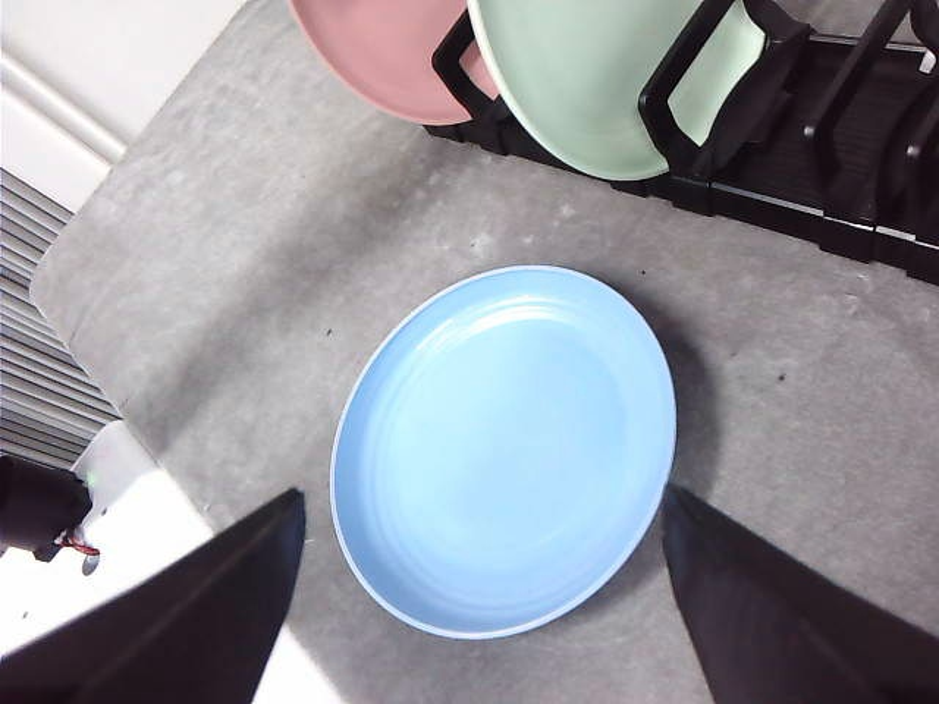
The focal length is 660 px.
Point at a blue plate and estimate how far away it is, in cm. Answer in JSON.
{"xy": [503, 451], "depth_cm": 35.6}
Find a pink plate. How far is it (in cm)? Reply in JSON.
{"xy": [379, 44], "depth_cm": 44.3}
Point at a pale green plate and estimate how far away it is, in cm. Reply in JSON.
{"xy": [572, 62], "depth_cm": 33.5}
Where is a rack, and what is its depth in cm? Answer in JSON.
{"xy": [819, 153], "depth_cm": 28.1}
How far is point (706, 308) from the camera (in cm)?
34.2
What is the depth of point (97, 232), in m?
0.727
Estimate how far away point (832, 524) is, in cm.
27.3
